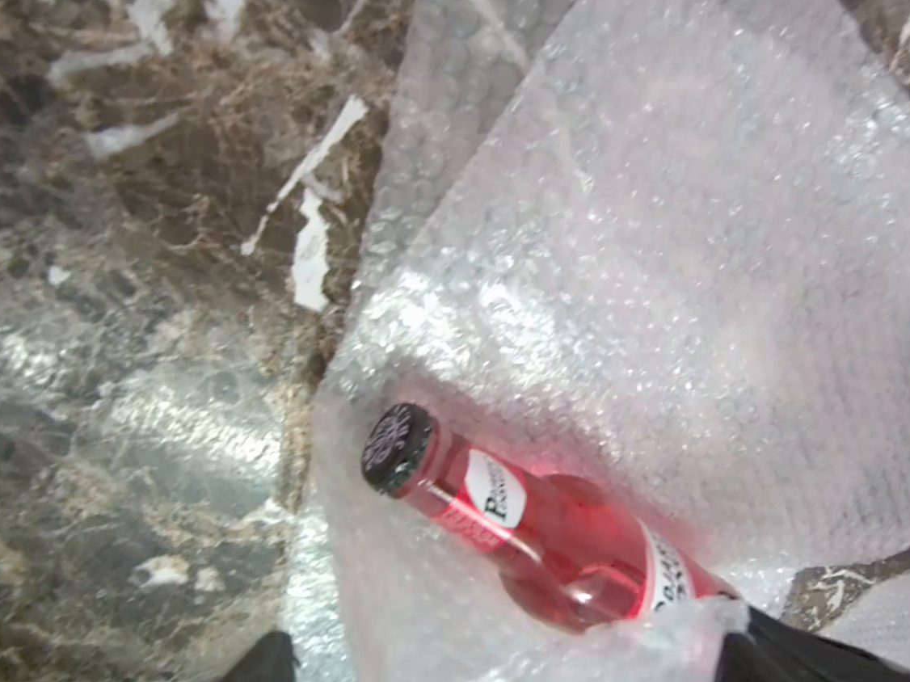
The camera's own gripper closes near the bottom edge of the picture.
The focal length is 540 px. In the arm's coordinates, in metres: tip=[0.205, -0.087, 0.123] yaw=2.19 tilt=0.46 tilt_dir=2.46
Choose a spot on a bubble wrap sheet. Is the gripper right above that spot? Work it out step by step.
Bubble wrap sheet: at (695, 298)
Going straight down, the gripper lands at: (376, 423)
Gap right in the image: about 0.148 m
Gap up in the image: about 0.018 m
Image right, in the arm's axes = (cos(yaw), sin(yaw)) = (cos(2.19), sin(2.19)) = (-0.580, 0.814)
Image up, in the arm's axes = (-sin(yaw), cos(yaw)) = (-0.814, -0.580)
Move = gap right * image right + gap up * image up = 0.148 * (-0.580, 0.814) + 0.018 * (-0.814, -0.580) = (-0.100, 0.110) m
Target = tip + move = (0.205, -0.087) + (-0.100, 0.110) = (0.105, 0.023) m
Length of the move = sqrt((-0.100)^2 + 0.110^2) = 0.149 m
Lined up (within 0.02 m)? 0.149 >= 0.02, so no
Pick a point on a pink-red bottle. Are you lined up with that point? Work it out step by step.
Pink-red bottle: at (587, 570)
Going straight down, the gripper lands at: (376, 423)
Gap right in the image: about 0.065 m
Gap up in the image: about -0.056 m
Image right, in the arm's axes = (cos(yaw), sin(yaw)) = (cos(2.19), sin(2.19)) = (-0.580, 0.814)
Image up, in the arm's axes = (-sin(yaw), cos(yaw)) = (-0.814, -0.580)
Move = gap right * image right + gap up * image up = 0.065 * (-0.580, 0.814) + (-0.056) * (-0.814, -0.580) = (0.008, 0.085) m
Target = tip + move = (0.205, -0.087) + (0.008, 0.085) = (0.213, -0.002) m
Length of the move = sqrt(0.008^2 + 0.085^2) = 0.085 m
Lined up (within 0.02 m)? 0.085 >= 0.02, so no
